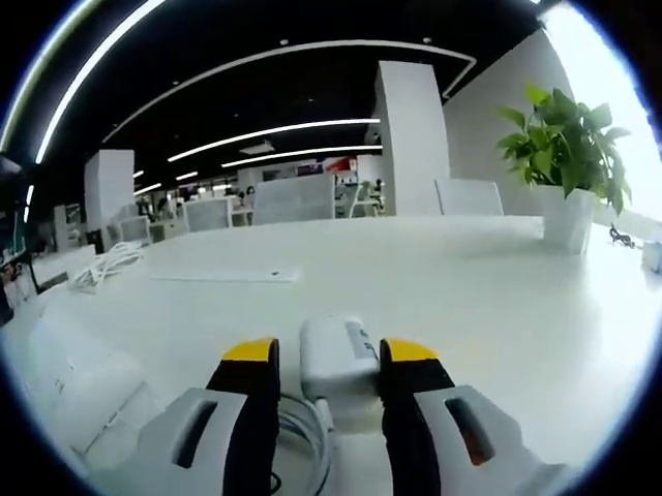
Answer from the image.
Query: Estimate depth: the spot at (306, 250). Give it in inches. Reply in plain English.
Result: From the lens, the spot at (306, 250) is about 16.6 in away.
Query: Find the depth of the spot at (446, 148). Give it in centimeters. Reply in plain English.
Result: The depth of the spot at (446, 148) is 213.1 cm.
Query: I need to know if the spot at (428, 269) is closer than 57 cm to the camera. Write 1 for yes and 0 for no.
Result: 1
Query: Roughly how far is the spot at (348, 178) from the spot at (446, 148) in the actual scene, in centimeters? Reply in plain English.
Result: In the real scene, the spot at (348, 178) and the spot at (446, 148) are separated by 241.3 cm, point to point.
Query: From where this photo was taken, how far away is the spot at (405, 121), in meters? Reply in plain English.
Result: The distance from the camera to the spot at (405, 121) is 2.114 m.
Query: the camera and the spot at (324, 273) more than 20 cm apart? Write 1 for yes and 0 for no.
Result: 1
